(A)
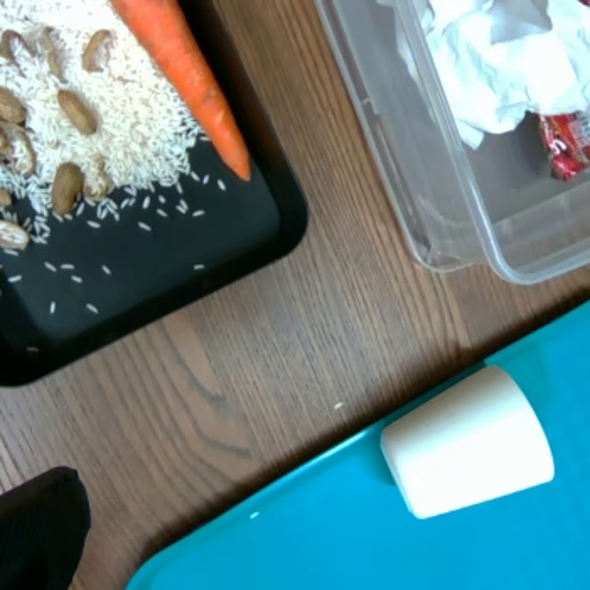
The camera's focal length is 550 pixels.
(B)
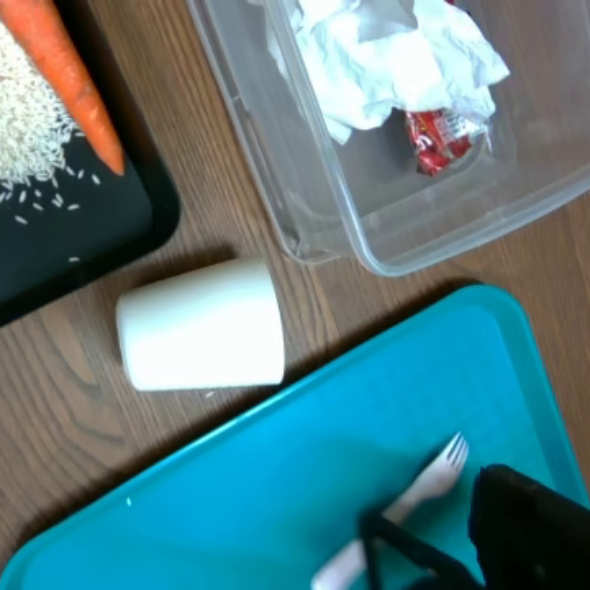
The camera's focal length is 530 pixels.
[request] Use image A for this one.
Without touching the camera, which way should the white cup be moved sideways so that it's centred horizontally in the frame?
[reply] left
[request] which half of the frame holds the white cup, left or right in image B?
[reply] left
